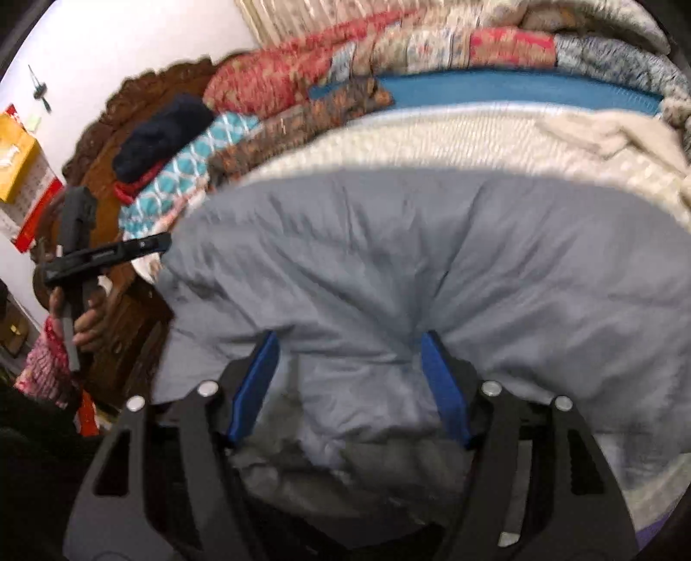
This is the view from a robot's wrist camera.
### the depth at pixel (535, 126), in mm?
Roughly 303 mm.

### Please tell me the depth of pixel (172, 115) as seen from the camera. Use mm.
Roughly 727 mm.

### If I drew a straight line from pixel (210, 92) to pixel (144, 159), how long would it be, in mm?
Roughly 602 mm.

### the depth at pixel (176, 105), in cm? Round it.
Roughly 74 cm.

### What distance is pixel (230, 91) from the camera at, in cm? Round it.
Roughly 94 cm.

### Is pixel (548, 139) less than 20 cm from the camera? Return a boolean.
False

